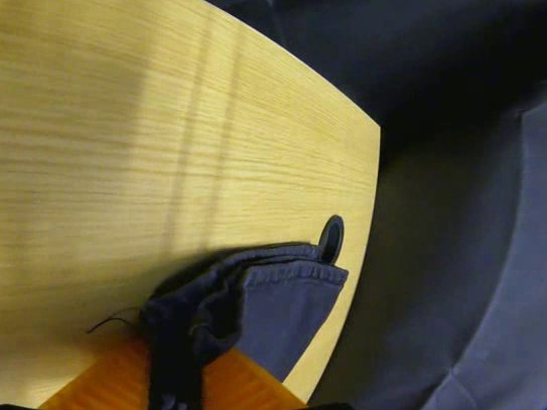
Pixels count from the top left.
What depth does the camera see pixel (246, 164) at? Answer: Estimated at 17.1 centimetres.
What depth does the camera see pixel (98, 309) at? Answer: Estimated at 10.7 centimetres.
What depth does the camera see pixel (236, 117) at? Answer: Estimated at 15.9 centimetres.
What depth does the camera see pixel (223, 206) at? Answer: Estimated at 16.0 centimetres.
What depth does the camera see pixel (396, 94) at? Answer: Estimated at 39.0 centimetres.
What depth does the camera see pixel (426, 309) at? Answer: Estimated at 34.7 centimetres.
